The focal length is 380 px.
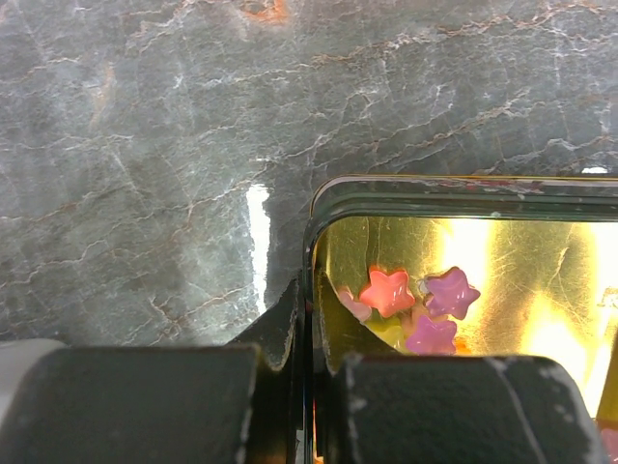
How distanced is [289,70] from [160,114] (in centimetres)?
5.7

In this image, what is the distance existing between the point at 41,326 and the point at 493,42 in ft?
0.781

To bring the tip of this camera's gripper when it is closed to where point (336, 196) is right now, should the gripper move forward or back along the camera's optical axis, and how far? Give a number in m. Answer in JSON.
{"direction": "back", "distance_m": 0.018}

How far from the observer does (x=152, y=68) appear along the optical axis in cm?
15.5

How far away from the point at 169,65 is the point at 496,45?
0.135 meters

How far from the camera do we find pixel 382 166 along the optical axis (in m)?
0.163

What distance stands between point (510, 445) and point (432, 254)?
0.124 meters

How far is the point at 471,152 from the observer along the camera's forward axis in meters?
0.162

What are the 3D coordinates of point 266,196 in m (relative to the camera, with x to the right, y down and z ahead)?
(-0.021, -0.016, 0.166)

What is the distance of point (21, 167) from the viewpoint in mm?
163

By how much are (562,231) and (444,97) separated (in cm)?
7.3

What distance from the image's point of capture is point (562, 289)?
0.528 ft

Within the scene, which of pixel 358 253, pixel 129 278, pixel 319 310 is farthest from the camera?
pixel 129 278

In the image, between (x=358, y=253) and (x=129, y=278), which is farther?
(x=129, y=278)

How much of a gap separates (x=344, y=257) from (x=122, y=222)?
0.100m

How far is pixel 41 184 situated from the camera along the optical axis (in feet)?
0.540

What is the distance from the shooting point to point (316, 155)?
0.532 feet

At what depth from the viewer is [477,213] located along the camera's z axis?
0.114 metres

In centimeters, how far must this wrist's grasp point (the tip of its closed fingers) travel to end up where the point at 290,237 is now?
2.8

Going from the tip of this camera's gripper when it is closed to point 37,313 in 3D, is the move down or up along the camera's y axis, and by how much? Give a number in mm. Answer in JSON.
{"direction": "down", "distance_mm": 19}

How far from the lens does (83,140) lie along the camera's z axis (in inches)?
6.33

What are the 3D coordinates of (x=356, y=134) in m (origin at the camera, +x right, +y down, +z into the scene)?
(0.018, -0.042, 0.160)

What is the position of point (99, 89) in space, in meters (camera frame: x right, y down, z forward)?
(-0.090, -0.060, 0.157)

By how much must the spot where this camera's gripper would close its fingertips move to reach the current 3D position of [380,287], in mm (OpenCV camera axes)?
(28, 3, 3)

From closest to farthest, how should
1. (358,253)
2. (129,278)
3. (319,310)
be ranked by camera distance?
(319,310)
(358,253)
(129,278)

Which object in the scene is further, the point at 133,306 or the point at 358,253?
the point at 133,306
